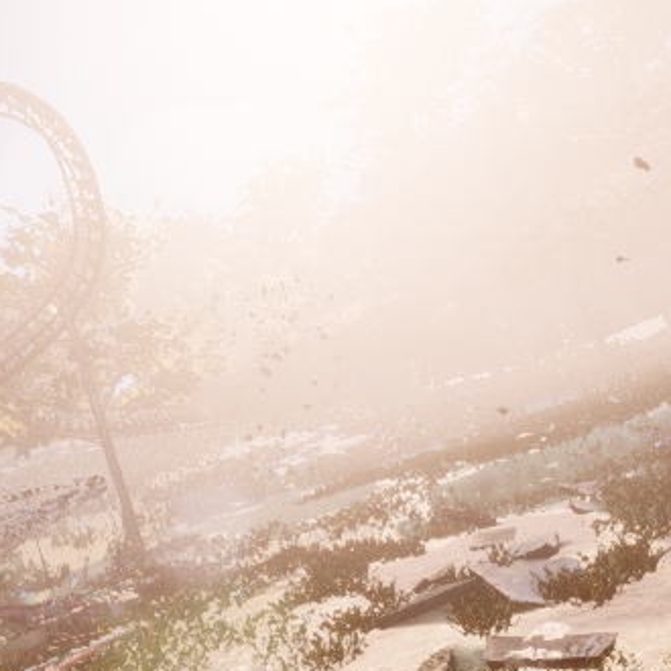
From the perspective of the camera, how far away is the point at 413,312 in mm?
74671

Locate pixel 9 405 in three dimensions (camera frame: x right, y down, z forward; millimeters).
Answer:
(-18427, 3943, 33877)

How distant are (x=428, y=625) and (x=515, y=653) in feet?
8.23

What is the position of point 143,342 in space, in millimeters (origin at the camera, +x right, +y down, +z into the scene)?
(-10545, 477, 34282)

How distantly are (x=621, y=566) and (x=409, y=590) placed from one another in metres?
4.35

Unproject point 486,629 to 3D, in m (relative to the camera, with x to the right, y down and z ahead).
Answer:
(2.13, 4.30, 9.47)

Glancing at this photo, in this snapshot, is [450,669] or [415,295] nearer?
[450,669]

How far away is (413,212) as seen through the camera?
68.4 meters

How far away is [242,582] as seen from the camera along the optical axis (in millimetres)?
16402

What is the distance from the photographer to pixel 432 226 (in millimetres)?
68300

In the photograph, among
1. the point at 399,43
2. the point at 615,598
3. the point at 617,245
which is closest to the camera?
the point at 615,598

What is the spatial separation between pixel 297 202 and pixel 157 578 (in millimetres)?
55347

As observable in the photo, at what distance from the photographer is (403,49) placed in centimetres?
7370

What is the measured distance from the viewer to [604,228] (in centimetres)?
6174

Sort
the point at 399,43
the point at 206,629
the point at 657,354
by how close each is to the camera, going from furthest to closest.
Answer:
the point at 399,43 → the point at 657,354 → the point at 206,629

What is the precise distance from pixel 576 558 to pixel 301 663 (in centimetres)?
555

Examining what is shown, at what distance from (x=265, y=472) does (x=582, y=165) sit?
38308 mm

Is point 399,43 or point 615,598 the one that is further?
point 399,43

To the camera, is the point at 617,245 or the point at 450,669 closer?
the point at 450,669

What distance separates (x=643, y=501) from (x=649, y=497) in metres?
1.08

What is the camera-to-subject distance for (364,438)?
177 ft

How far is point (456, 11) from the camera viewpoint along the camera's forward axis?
7072 centimetres

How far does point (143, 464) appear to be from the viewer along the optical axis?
6254cm
